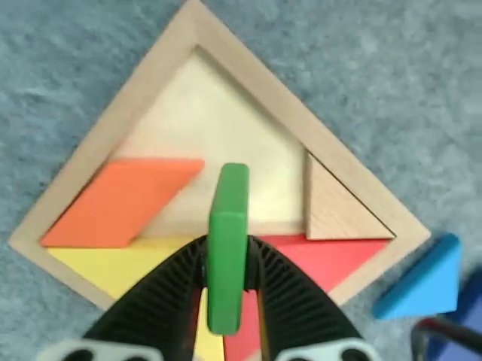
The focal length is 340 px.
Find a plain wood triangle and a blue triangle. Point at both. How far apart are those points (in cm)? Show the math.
Plain wood triangle: pixel (334, 207), depth ≈ 13.0 cm
Blue triangle: pixel (425, 283), depth ≈ 14.2 cm
Gap in the image plane ≈ 5.2 cm
Depth gap = 14.2 - 13.0 = 1.2 cm
Distance = sqrt(gap in the image plane^2 + depth gap^2) = sqrt(5.2^2 + 1.2^2) = 5.3 cm
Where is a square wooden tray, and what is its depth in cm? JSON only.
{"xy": [297, 120], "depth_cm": 12.0}
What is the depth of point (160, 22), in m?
0.115
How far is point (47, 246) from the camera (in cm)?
13.7
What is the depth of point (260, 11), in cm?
11.4
